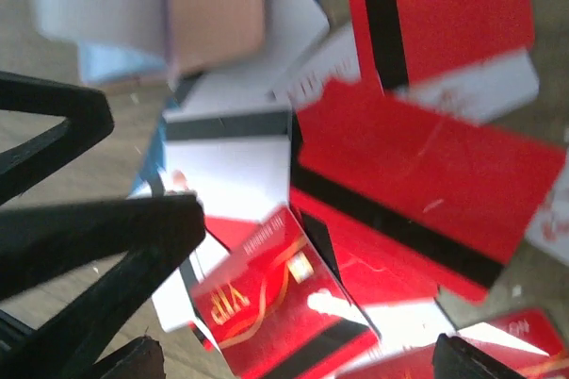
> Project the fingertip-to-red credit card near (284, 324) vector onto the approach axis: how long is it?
2.5 inches.
